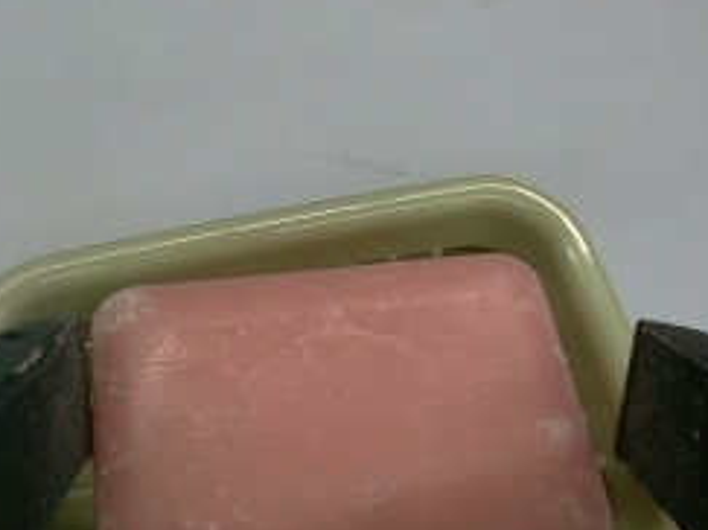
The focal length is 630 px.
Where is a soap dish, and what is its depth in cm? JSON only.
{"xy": [470, 216], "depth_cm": 12.6}
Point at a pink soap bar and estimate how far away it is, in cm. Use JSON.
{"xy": [345, 458], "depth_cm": 9.2}
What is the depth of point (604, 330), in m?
0.116
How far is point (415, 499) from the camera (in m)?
0.091
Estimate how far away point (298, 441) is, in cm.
9.2
